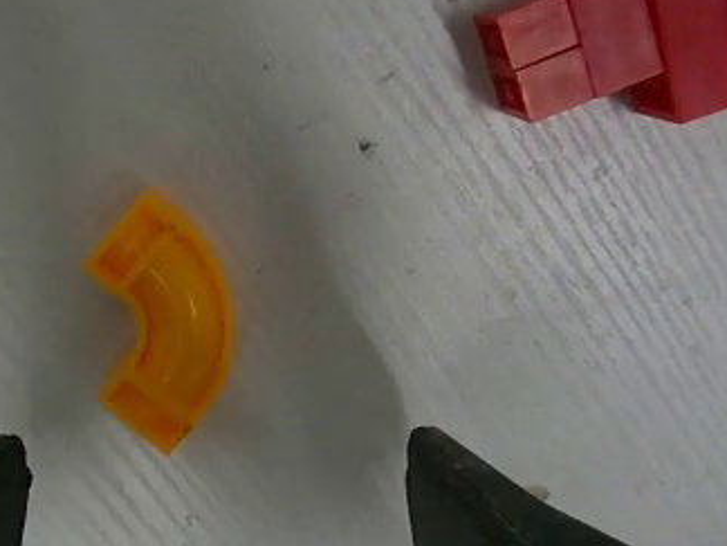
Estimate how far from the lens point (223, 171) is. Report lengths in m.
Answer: Around 0.142 meters.
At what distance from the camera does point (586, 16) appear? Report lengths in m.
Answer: I'd estimate 0.127 meters.
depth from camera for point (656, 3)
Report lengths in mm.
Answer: Close to 128 millimeters.
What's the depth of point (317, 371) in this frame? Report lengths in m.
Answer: Somewhere near 0.153 meters.
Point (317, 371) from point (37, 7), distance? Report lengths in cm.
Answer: I'd say 7.4 centimeters.
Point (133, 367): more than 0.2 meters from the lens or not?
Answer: No.
